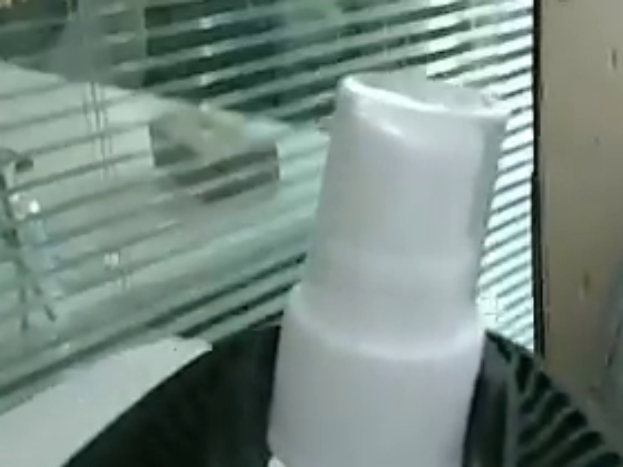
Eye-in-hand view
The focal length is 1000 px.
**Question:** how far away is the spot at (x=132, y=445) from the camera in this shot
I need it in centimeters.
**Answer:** 10.9

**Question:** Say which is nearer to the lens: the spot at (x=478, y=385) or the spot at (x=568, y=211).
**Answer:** spot at (x=478, y=385)

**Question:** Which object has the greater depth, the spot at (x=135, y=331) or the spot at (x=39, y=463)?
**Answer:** spot at (x=135, y=331)

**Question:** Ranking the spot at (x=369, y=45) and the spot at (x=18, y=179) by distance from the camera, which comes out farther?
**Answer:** spot at (x=369, y=45)

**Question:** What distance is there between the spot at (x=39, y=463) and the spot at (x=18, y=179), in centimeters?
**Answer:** 19.4

